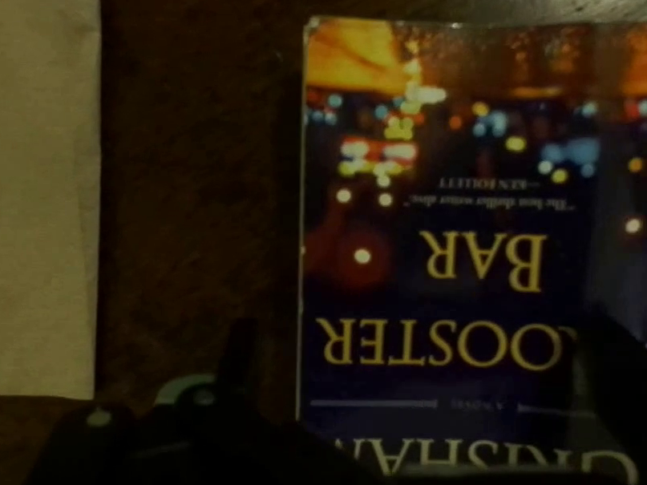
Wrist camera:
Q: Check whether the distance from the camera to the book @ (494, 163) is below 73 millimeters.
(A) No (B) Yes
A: (A) No
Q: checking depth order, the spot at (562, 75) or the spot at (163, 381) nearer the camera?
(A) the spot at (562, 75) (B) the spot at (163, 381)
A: (A) the spot at (562, 75)
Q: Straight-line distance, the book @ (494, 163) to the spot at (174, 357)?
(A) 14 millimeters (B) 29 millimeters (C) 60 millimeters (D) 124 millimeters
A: (D) 124 millimeters
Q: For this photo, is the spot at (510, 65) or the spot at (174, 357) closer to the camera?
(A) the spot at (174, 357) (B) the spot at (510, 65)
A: (B) the spot at (510, 65)
